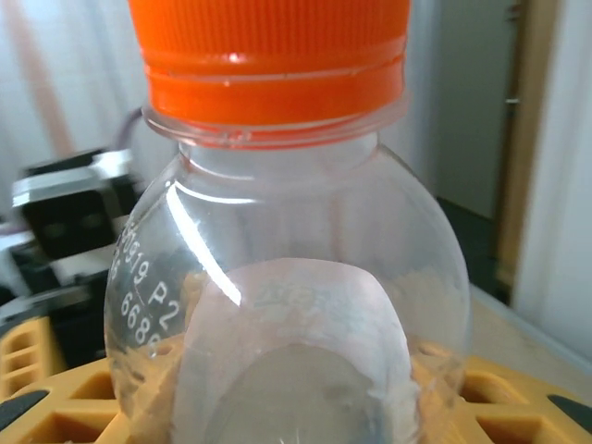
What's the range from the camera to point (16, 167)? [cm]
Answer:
63.6 cm.
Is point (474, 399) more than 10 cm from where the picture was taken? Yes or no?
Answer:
No.
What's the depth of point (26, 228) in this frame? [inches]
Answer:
7.0 in.
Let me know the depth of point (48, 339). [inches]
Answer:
7.3 in.
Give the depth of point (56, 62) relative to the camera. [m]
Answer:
0.602 m.
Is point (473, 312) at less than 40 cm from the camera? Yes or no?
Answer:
No.
